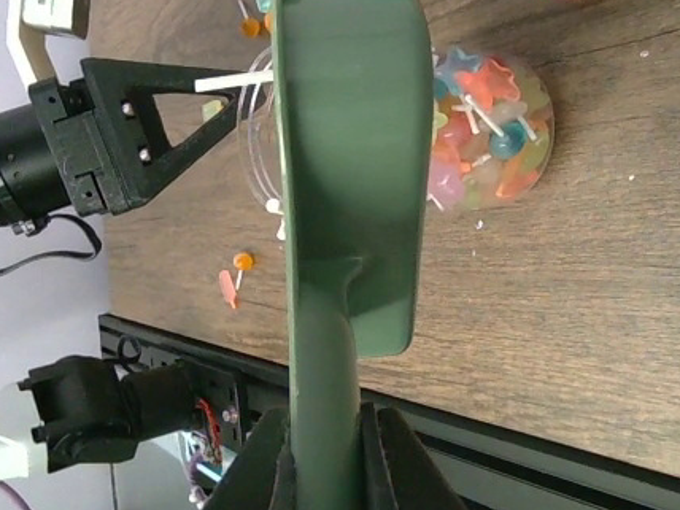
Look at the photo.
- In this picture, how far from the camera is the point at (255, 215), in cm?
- Roughly 49.2 centimetres.
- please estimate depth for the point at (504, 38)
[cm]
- Around 29.4 centimetres.
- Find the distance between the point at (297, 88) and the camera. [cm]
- About 8.8 centimetres from the camera.
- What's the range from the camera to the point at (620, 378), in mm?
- That's 271 millimetres.
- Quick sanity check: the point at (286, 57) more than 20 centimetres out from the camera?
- no
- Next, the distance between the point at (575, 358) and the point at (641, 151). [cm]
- Estimated: 9.6 centimetres.
